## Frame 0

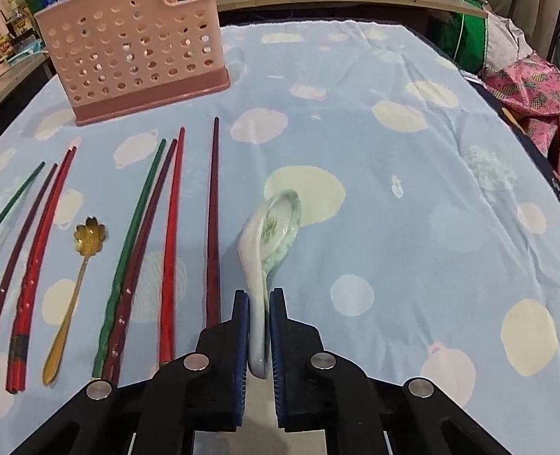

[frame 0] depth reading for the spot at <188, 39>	26 centimeters
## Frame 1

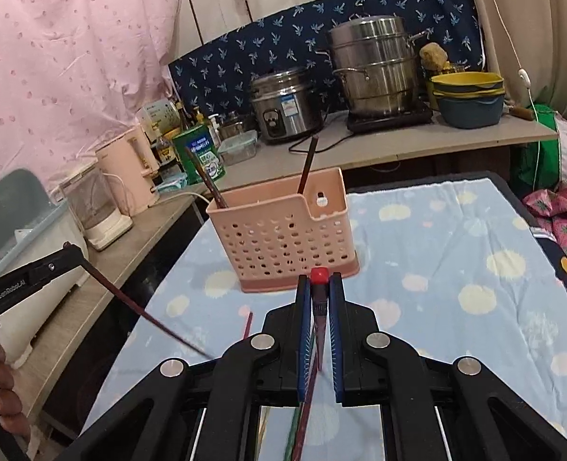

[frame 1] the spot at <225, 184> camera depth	88 centimeters
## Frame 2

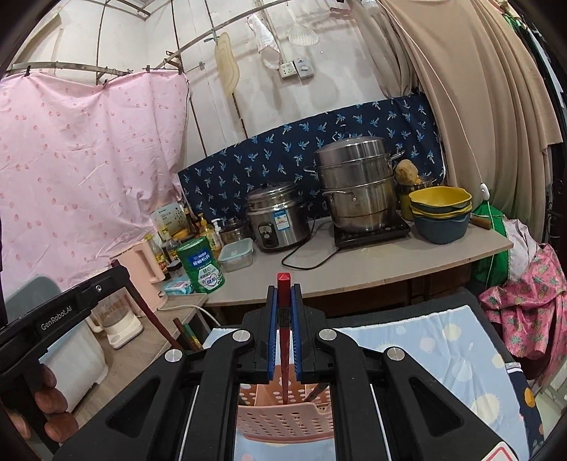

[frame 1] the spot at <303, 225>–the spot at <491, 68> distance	106 centimeters
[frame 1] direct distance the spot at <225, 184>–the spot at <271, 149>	27 centimeters
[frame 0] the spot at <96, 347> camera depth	15 centimeters
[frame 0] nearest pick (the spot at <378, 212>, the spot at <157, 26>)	The spot at <378, 212>
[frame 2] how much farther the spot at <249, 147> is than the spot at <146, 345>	57 centimeters
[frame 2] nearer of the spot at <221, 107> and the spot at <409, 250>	The spot at <409, 250>
